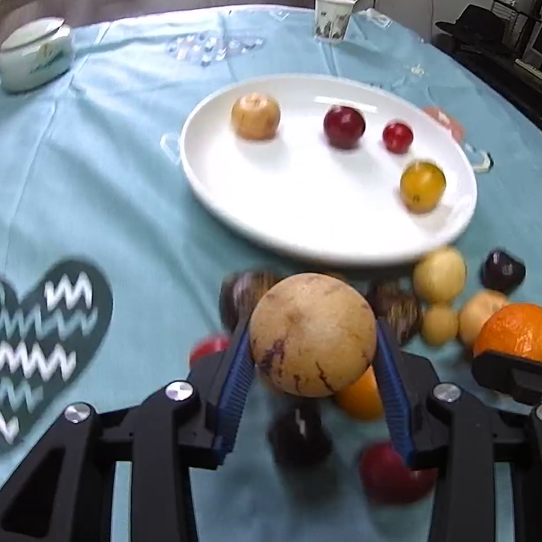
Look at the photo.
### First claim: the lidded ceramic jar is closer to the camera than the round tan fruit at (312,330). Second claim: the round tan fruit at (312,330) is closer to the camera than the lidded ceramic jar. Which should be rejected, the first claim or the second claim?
the first claim

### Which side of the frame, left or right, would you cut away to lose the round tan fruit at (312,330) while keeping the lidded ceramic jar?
right

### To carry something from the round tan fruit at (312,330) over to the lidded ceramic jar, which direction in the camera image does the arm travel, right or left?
left

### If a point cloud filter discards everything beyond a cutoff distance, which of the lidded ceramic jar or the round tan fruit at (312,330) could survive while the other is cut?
the round tan fruit

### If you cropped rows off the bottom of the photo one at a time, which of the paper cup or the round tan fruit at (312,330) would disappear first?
the round tan fruit

